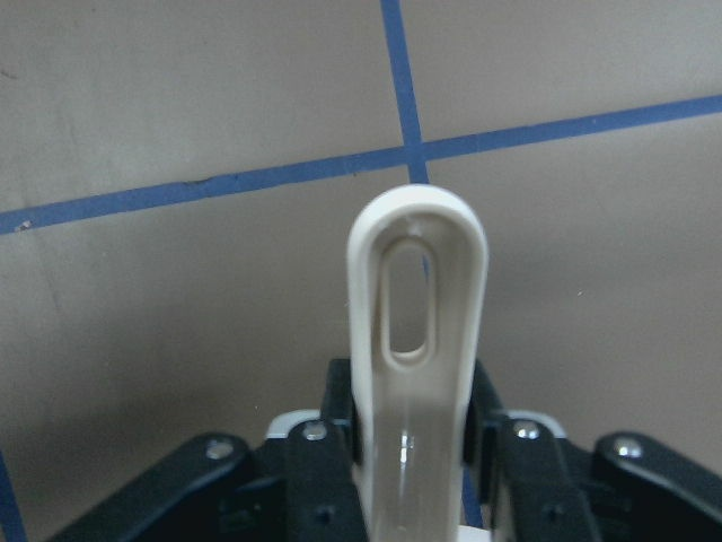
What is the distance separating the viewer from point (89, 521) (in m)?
0.083

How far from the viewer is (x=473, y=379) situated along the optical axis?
142 mm

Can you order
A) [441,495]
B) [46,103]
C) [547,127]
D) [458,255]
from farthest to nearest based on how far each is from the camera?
[547,127], [46,103], [441,495], [458,255]

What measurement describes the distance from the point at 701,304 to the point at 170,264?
28.7cm

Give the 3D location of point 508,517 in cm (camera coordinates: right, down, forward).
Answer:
(2.4, 4.1, 8.7)

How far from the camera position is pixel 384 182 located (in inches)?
10.43

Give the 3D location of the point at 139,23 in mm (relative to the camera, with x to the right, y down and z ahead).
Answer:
(-107, -116, 245)

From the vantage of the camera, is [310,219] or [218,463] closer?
[218,463]

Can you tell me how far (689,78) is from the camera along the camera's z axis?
0.932 ft

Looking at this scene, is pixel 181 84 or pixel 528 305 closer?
pixel 181 84

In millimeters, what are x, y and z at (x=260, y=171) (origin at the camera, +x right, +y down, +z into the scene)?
(-52, -48, 256)

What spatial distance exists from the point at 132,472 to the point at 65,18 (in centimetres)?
21.9

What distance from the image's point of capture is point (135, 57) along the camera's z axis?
0.807 feet

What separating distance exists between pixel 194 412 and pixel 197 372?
0.021 meters

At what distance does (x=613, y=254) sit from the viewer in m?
0.284

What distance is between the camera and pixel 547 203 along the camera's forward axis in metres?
0.277

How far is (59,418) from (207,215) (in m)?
0.121

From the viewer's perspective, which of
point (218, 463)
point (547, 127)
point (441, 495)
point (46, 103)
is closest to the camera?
point (218, 463)

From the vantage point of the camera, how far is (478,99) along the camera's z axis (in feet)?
0.882

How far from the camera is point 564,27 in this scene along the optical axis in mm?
273

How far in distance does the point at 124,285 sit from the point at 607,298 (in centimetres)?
25.1

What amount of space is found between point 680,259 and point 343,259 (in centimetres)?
18.8
